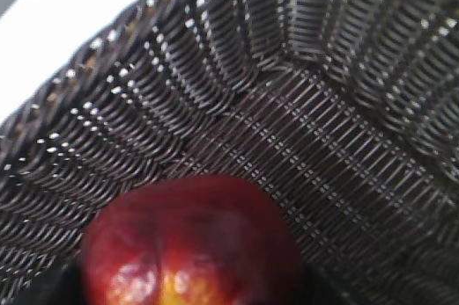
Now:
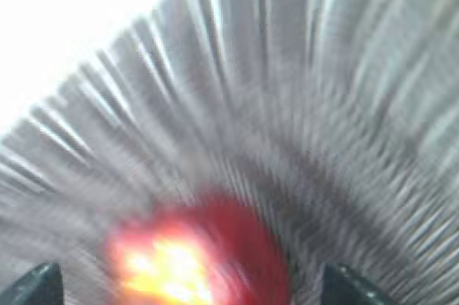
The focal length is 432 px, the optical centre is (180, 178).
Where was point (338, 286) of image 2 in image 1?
on the gripper
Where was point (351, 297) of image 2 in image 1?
on the gripper
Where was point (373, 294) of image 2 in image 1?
on the gripper
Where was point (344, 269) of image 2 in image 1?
on the gripper
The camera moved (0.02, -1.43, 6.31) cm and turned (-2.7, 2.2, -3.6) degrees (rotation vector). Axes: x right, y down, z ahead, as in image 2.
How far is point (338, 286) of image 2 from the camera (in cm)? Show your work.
Same point in image 1: it moves with the camera, so can't triangulate
Estimated depth ~ 10.6 cm
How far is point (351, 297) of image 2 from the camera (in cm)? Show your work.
Same point in image 1: it moves with the camera, so can't triangulate
Estimated depth ~ 9.9 cm
